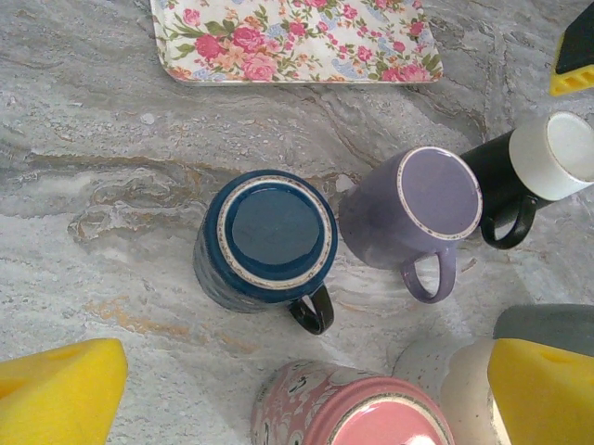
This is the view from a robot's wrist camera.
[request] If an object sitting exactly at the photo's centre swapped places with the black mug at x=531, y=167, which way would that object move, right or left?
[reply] Right.
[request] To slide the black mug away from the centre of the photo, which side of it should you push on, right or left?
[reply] Left.
